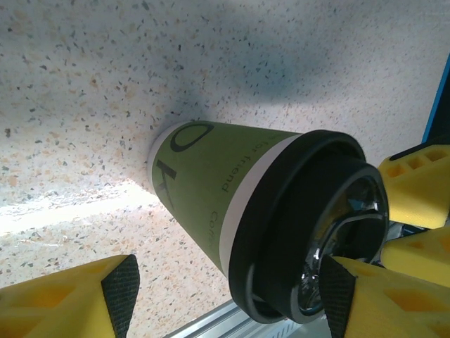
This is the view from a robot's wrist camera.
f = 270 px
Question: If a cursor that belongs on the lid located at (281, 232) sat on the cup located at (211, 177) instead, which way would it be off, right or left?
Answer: left

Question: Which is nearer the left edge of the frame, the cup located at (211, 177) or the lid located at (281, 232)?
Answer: the cup

